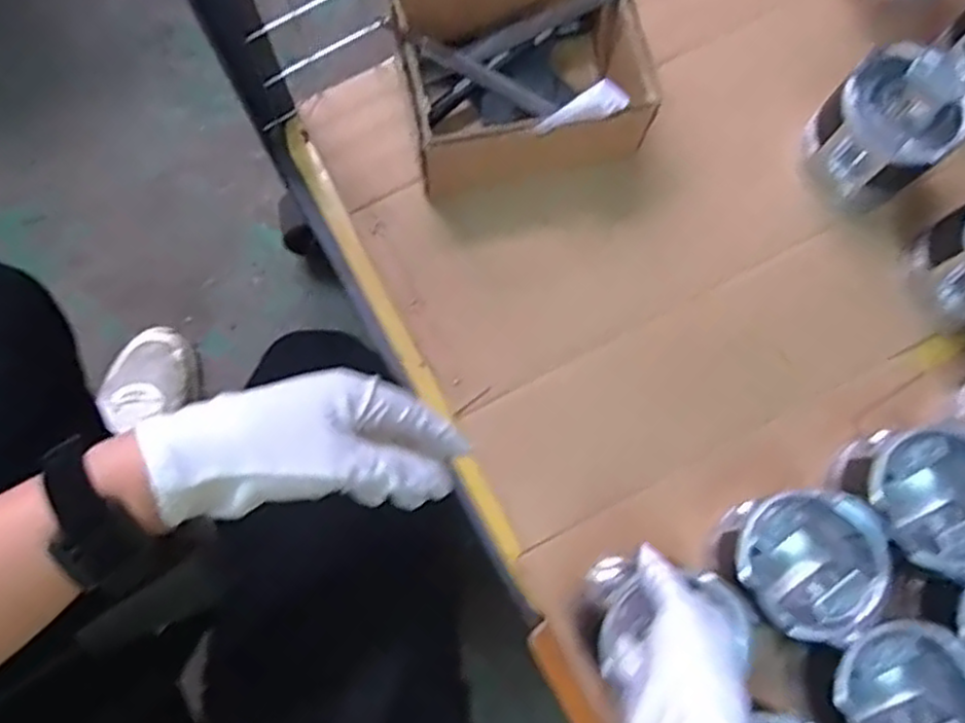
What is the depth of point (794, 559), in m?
0.500
